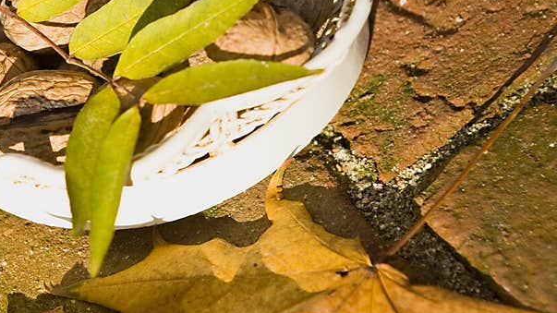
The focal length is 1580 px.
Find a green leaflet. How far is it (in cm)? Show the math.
Location: (221, 79)
Endpoints: (143, 95), (315, 70)
Apparent size = √((315 − 143)² + (95 − 70)²) = 174 px
Real size ≈ 5.1 cm
Distance = focal length × real size / apparent size = 1580 × 5.1 / 174 = 46.3 cm
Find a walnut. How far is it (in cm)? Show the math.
Location: (262, 38)
Endpoints: (191, 55), (313, 31)
Apparent size = √((313 − 191)² + (55 − 31)²) = 124 px
Real size ≈ 3.9 cm
Distance = focal length × real size / apparent size = 1580 × 3.9 / 124 = 49.7 cm
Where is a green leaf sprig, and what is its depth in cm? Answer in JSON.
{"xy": [141, 56], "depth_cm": 48.7}
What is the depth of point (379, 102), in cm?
56.7
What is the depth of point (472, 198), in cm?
53.0
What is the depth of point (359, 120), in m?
0.565
